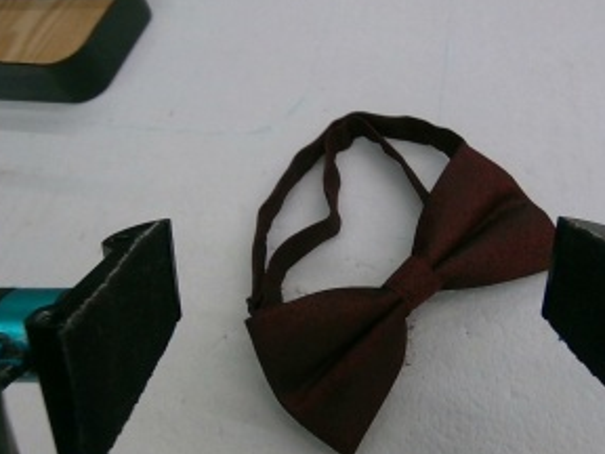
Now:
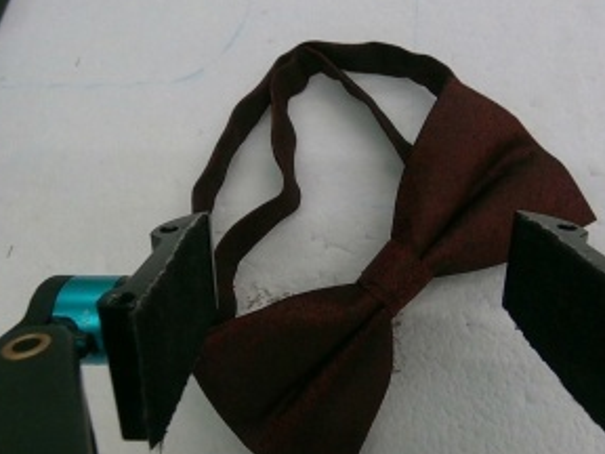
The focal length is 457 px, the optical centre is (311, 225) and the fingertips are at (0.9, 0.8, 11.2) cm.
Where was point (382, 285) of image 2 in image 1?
[402, 284]
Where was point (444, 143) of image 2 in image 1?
[455, 189]
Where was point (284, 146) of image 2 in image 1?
[332, 183]
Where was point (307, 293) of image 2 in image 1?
[343, 287]
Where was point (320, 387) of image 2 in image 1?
[349, 361]
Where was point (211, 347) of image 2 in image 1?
[261, 322]
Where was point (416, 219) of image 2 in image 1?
[432, 240]
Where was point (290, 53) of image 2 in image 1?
[342, 119]
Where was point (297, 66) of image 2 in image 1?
[346, 128]
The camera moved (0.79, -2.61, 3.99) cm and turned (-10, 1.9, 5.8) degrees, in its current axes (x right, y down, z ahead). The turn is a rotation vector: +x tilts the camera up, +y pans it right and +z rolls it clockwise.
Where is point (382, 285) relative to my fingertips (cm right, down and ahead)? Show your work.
Same point in image 1: (402, 284)
Lens distortion: small
Corrected for the turn = (402, 284) rotated by (10, -1.9, -5.8) degrees = (387, 195)
Disparity in y = 195 - 285 = -90 px
Pixels from centre = 195 - 225 = -30 px
Depth = (focal length * move down - pixels from centre * move ahead) / disparity = (457 * (-2.61) - (-30) * 3.99) / (-90) = (-1192.77 - (-119.7)) / (-90) = -1073.07 / (-90) = 11.9 cm
Right of the camera = (x - centre x) * depth / focal length = (382 - 311) * 11.9 / 457 = 1.8 cm
Down from the camera = (y - centre y) * depth / focal length = (285 - 225) * 11.9 / 457 = 1.6 cm
Offset = (right, down, depth) - fingertips = (1.8, 1.6, 11.9) - (0.9, 0.8, 11.2) = (0.9, 0.8, 0.7) cm
Would closing now pinch that exact spot? yes
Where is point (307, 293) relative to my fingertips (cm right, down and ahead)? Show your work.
Same point in image 1: (343, 287)
Lens distortion: small
Corrected for the turn = (343, 287) rotated by (10, -1.9, -5.8) degrees = (330, 204)
Disparity in y = 204 - 293 = -89 px
Pixels from centre = 204 - 225 = -21 px
Depth = (focal length * move down - pixels from centre * move ahead) / disparity = (457 * (-2.61) - (-21) * 3.99) / (-89) = (-1192.77 - (-83.79)) / (-89) = -1108.98 / (-89) = 12.5 cm
Right of the camera = (x - centre x) * depth / focal length = (307 - 311) * 12.5 / 457 = -0.1 cm
Down from the camera = (y - centre y) * depth / focal length = (293 - 225) * 12.5 / 457 = 1.9 cm
Offset = (right, down, depth) - fingertips = (-0.1, 1.9, 12.5) - (0.9, 0.8, 11.2) = (-1.0, 1.1, 1.3) cm
Would closing now pinch that exact spot? maybe
